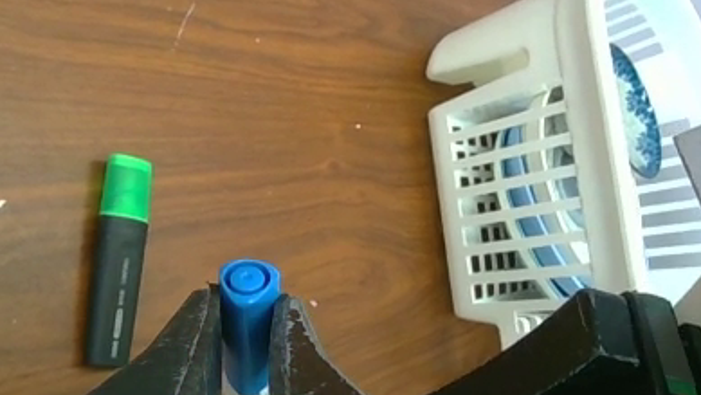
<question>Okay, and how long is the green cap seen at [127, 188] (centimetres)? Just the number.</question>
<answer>3</answer>
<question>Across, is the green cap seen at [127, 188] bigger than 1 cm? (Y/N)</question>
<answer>Y</answer>
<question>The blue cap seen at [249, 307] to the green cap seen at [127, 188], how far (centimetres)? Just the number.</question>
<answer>23</answer>
